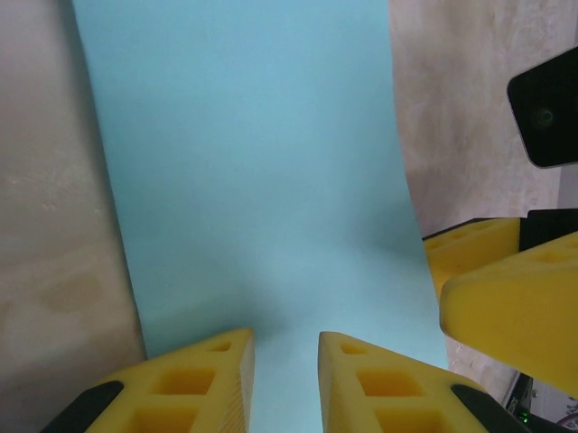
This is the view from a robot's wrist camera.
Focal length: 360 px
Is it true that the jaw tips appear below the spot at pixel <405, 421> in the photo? no
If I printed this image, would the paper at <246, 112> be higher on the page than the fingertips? yes
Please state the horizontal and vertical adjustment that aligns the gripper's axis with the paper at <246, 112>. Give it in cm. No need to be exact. left: 1 and up: 6
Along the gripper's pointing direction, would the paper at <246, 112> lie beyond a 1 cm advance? yes
